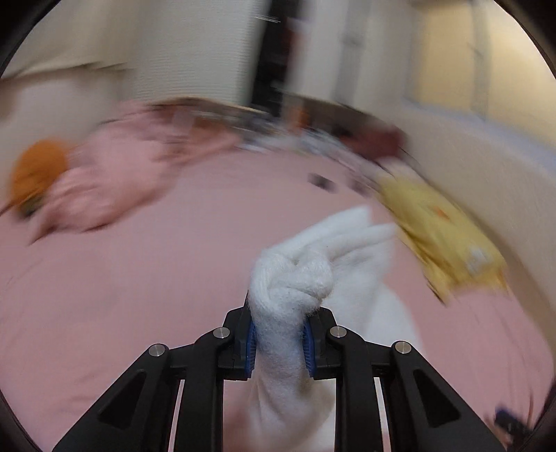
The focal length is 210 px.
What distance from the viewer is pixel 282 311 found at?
0.307 feet

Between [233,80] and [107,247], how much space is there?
130.1 centimetres

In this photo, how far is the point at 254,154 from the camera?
1.108 m

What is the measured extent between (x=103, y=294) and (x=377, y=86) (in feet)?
5.885

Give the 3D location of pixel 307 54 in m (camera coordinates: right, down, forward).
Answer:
(0.191, -1.194, 1.034)

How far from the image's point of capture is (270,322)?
0.304 feet

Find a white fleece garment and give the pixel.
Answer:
[295, 278]

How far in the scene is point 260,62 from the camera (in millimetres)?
1108

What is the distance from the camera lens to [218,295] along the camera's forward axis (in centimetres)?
34.6

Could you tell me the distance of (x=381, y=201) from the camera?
83.9 cm

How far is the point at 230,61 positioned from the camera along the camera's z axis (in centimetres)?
104.1

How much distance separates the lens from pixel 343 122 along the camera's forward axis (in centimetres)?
155.5

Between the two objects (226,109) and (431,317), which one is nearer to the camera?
(431,317)

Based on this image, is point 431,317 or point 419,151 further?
point 419,151

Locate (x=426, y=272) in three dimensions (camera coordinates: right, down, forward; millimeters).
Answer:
(395, 98, 465)

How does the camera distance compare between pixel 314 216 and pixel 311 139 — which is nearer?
pixel 314 216

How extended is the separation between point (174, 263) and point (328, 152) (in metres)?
1.287

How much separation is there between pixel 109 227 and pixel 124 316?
11.36 inches
